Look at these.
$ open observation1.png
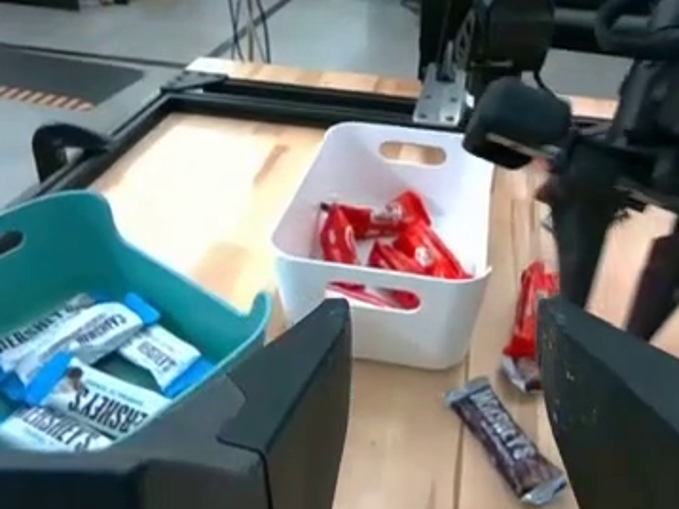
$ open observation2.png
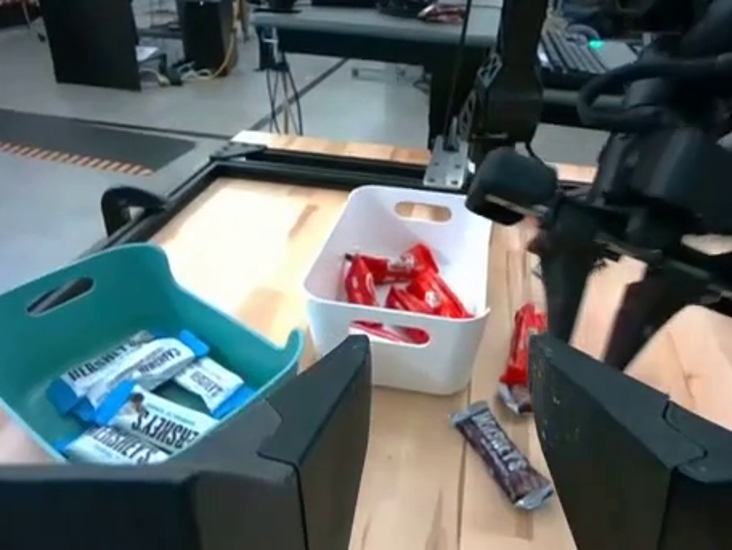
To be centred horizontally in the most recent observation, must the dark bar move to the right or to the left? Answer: left
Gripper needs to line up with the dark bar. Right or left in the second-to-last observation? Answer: right
